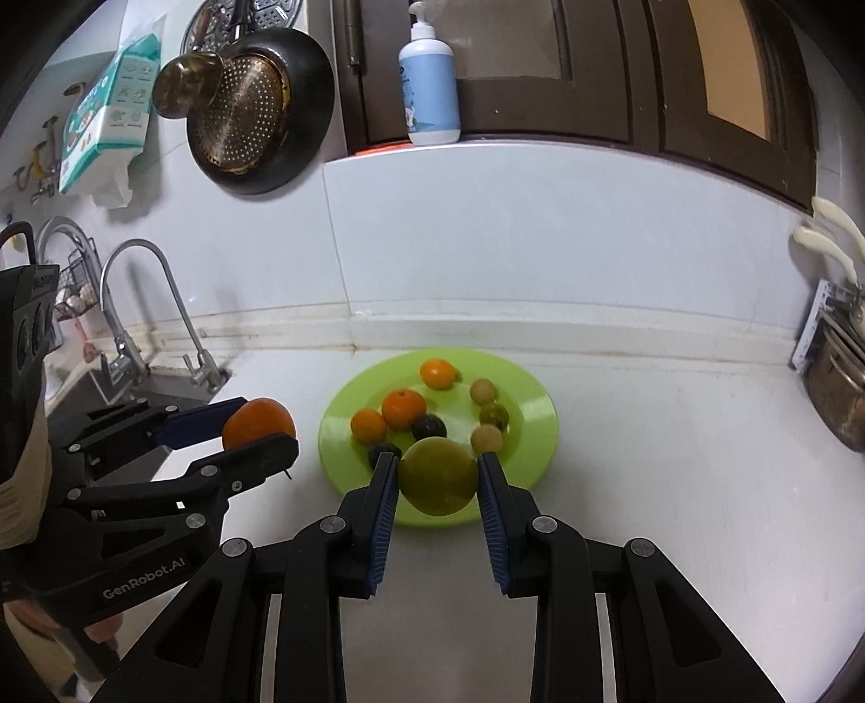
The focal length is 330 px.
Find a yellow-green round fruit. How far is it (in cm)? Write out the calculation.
Location: (439, 475)
Endpoints: (438, 437), (438, 516)
Size in pixels = 516 - 437 = 79 px
Actual size ≈ 2.8 cm
Depth = focal length · actual size / size in pixels = 330 · 2.8 / 79 = 11.7 cm
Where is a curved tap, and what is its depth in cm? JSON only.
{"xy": [177, 291], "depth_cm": 34.1}
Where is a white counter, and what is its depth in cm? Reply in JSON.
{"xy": [649, 433], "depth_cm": 28.0}
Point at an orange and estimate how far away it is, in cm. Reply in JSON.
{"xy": [258, 420], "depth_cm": 14.4}
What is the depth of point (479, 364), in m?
0.365
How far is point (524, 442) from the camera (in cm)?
27.6
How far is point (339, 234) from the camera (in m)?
0.368
